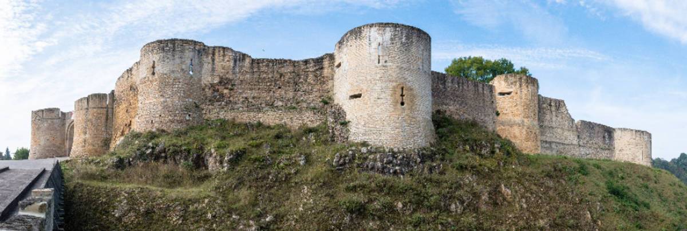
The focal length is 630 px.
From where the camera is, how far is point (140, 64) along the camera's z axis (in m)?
27.7

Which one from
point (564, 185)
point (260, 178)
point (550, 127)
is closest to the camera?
point (260, 178)

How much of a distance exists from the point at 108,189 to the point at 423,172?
35.8 feet

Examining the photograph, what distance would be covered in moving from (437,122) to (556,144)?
10824mm

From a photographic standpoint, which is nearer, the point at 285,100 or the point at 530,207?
the point at 530,207

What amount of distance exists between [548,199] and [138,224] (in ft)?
49.4

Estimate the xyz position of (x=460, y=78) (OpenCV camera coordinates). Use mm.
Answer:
(5750, -1851, 31000)

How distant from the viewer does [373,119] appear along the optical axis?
943 inches

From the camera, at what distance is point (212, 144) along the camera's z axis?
2445 centimetres

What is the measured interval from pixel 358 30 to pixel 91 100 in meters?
15.1

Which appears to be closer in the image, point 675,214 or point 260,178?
point 260,178

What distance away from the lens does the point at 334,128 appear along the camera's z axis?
82.3 ft

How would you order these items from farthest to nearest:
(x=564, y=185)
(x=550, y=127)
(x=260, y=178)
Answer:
1. (x=550, y=127)
2. (x=564, y=185)
3. (x=260, y=178)

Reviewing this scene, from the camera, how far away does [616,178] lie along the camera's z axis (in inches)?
1206

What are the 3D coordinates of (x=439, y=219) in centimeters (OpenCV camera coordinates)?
(320, 344, 2081)

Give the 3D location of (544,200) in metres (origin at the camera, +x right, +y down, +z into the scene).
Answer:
(7.67, 3.27, 24.00)

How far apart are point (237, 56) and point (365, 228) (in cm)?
1130

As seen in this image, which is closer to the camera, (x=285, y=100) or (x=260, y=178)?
(x=260, y=178)

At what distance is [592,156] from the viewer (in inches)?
1515

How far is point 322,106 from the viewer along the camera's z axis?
2719 centimetres

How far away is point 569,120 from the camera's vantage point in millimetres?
36969

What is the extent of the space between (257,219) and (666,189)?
72.3ft

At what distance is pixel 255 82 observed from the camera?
1088 inches
